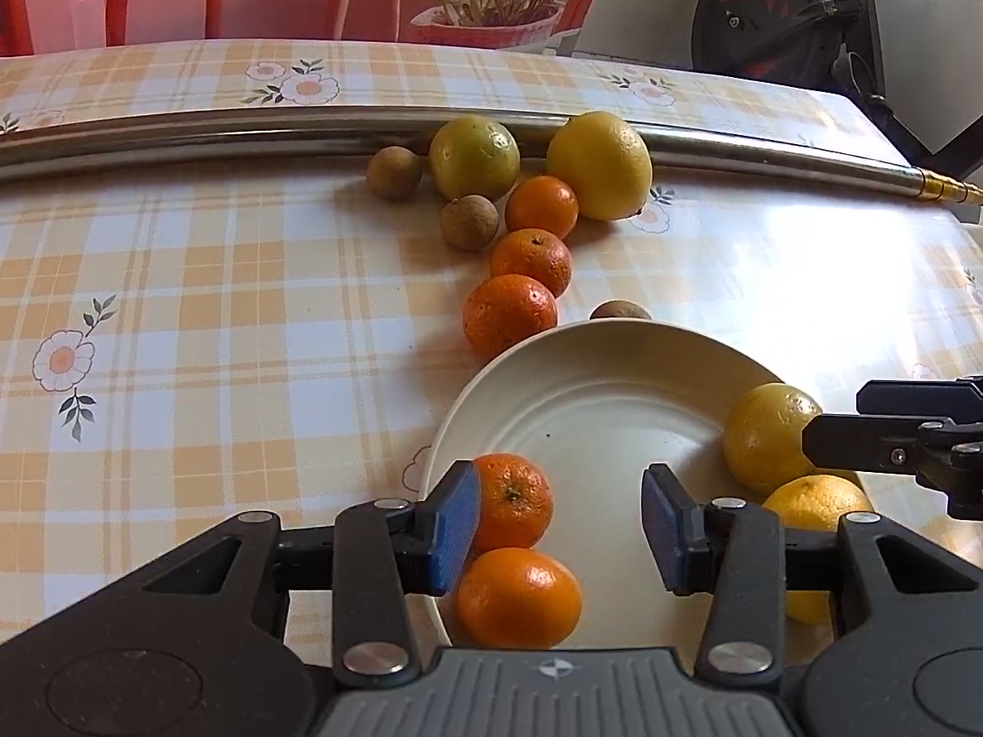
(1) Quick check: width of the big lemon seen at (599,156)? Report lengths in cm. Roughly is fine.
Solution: Probably around 6 cm.
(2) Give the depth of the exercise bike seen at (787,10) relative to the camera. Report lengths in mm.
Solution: It's 1114 mm away.
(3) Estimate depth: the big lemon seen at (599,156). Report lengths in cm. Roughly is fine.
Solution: It's roughly 31 cm from the lens.
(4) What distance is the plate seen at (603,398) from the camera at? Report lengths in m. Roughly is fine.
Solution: 0.27 m, roughly.
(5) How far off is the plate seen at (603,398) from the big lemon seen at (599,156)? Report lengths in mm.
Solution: The distance is about 128 mm.
